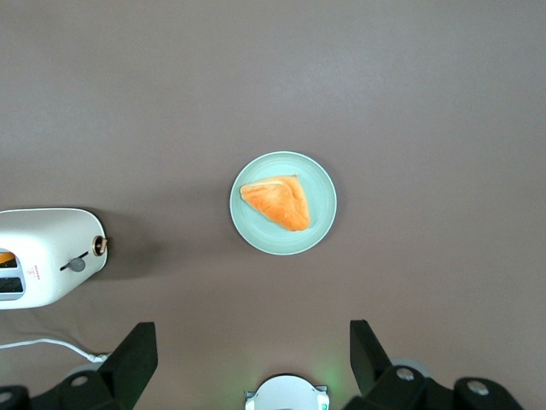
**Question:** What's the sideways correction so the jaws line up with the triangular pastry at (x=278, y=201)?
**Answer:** right by 1.0 cm

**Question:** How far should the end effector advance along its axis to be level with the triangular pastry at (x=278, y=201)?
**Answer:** 44.3 cm

